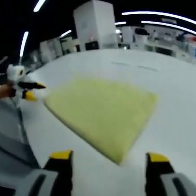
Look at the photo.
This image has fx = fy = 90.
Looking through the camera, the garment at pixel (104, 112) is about 0.23 m away.
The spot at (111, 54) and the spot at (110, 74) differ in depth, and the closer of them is the spot at (110, 74).
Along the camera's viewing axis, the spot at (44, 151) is 0.17 m out.
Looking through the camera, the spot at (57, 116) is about 0.25 m away.
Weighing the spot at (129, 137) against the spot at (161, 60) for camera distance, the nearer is the spot at (129, 137).
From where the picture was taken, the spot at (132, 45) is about 2.02 m away.
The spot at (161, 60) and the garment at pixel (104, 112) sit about 0.64 m from each other.
